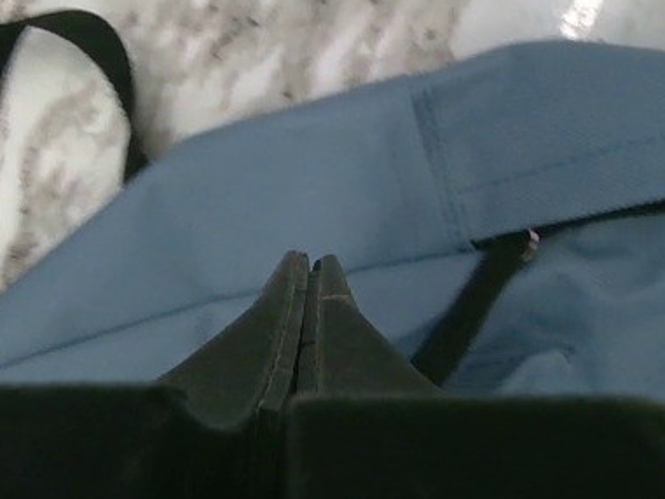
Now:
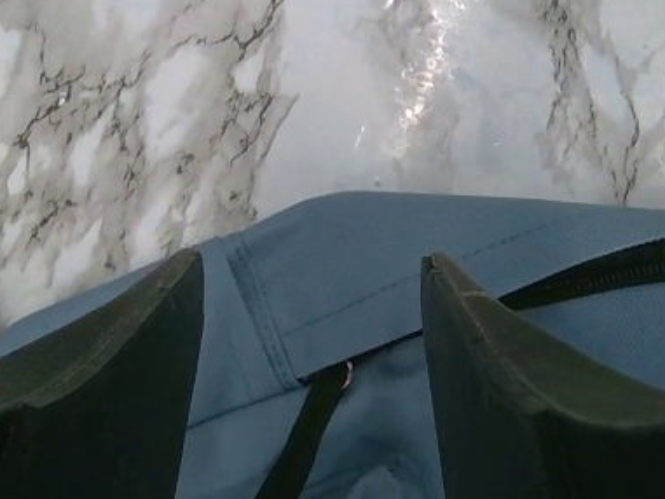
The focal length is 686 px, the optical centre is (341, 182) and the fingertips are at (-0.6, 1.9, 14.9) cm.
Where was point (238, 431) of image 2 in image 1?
[400, 285]
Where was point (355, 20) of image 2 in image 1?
out of view
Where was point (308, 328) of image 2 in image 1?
[491, 188]
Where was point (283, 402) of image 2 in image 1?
[453, 263]
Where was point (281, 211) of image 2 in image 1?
[480, 55]
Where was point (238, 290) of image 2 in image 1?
[419, 134]
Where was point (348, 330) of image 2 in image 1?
[535, 197]
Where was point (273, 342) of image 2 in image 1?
[450, 197]
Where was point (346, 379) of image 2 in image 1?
[528, 250]
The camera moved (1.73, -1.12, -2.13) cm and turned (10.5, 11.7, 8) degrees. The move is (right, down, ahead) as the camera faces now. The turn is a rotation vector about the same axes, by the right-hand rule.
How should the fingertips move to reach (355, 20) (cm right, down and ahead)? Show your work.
Same point in image 1: out of view, so can't triangulate
Depth ≈ 24.5 cm
Right of the camera = (x − centre x) × depth / focal length = (355 − 341) × 24.5 / 686 = 0.5 cm
Down from the camera = (y − centre y) × depth / focal length = (20 − 182) × 24.5 / 686 = -5.8 cm
From the fingertips = (right, down, depth) − fingertips = (0.5, -5.8, 24.5) − (-0.6, 1.9, 14.9) = (1.1, -7.7, 9.6) cm
Between the fingers? no
